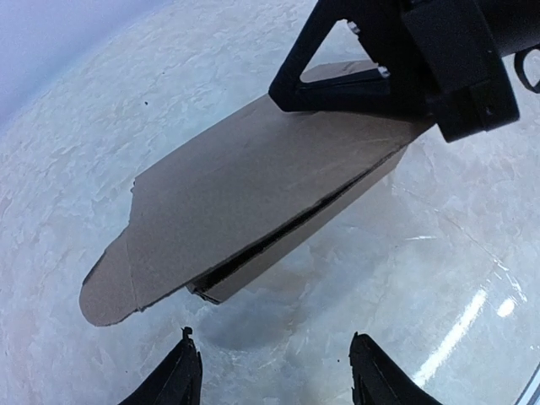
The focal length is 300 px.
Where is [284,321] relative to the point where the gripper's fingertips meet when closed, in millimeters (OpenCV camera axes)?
(8, 30, 98)

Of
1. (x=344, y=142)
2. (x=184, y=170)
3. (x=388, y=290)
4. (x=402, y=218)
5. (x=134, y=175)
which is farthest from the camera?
(x=134, y=175)

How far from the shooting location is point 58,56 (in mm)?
393

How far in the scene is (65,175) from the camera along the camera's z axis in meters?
0.283

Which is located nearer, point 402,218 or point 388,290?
point 388,290

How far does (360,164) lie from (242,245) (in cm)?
5.0

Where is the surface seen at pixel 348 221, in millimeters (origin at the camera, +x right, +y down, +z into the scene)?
(58, 14, 219)

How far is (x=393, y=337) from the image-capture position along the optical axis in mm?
176

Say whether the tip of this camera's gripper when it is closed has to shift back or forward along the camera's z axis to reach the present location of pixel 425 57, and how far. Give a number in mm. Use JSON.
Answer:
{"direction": "back", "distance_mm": 27}

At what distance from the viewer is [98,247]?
0.237 meters

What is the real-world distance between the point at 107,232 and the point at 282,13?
1.186ft

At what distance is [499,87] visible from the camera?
6.1 centimetres

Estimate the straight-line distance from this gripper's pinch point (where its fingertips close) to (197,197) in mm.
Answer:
72

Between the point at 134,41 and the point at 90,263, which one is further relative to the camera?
the point at 134,41

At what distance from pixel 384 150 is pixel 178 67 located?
12.60 inches

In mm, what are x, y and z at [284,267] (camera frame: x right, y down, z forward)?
(10, 46, 209)

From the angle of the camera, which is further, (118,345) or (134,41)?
(134,41)

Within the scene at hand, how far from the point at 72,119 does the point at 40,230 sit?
16.1 centimetres

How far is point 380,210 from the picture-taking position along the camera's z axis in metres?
0.219

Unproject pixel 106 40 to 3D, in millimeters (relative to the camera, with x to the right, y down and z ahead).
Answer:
(-298, -296, 428)

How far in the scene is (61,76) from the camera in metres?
0.396

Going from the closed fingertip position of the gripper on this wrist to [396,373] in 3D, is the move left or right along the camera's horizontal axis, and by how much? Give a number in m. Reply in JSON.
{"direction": "right", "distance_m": 0.032}

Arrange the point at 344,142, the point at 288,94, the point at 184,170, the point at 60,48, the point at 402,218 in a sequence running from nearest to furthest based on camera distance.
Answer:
the point at 344,142, the point at 288,94, the point at 184,170, the point at 402,218, the point at 60,48

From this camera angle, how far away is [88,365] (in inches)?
7.41

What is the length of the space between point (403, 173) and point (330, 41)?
0.199 metres

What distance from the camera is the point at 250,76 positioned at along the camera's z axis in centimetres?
30.7

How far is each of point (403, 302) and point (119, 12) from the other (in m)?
0.611
